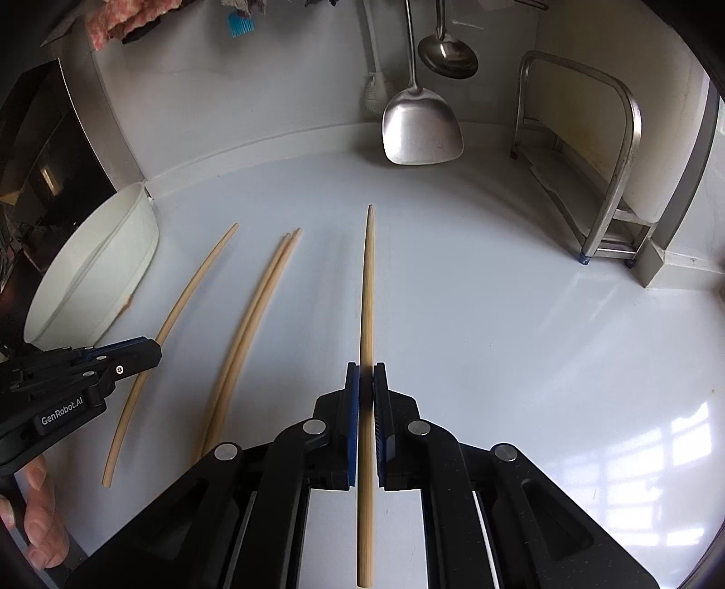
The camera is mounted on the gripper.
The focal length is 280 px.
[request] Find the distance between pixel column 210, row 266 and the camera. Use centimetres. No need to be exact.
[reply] about 25cm
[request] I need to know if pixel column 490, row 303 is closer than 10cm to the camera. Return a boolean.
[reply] false
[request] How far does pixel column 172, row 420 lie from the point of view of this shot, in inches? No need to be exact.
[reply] about 6in
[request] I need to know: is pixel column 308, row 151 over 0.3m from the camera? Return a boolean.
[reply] true
